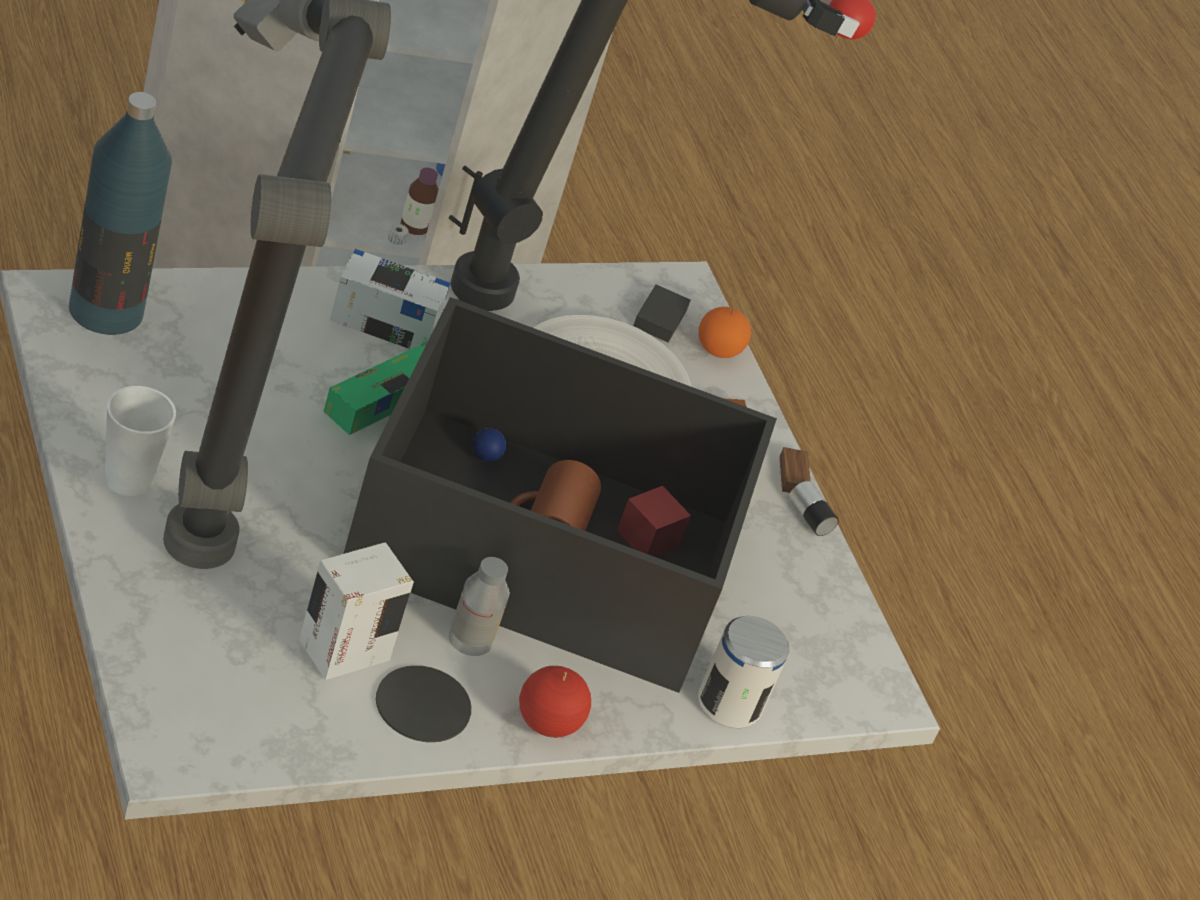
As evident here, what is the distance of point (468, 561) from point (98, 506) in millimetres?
411

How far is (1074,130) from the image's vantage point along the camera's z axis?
5.61m

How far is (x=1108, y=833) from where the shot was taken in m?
4.17

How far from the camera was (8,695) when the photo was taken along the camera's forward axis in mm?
3809

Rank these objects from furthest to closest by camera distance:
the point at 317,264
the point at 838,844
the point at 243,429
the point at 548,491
the point at 317,264 → the point at 838,844 → the point at 548,491 → the point at 243,429

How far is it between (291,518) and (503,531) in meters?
0.27

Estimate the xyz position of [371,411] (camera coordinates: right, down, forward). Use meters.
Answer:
(-0.266, -0.045, 3.101)

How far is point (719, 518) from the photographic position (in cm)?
315.2

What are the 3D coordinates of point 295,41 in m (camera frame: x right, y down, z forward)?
(-0.449, -0.602, 3.927)

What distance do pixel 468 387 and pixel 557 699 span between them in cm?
48.1

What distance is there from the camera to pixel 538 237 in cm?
438.8

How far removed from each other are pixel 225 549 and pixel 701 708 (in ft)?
1.80

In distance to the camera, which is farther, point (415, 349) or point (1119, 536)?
point (1119, 536)

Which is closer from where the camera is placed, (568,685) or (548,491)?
(568,685)

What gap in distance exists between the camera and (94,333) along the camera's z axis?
3.11 meters

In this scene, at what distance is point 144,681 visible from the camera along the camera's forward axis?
2.75 meters

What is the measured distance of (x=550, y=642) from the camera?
9.634ft
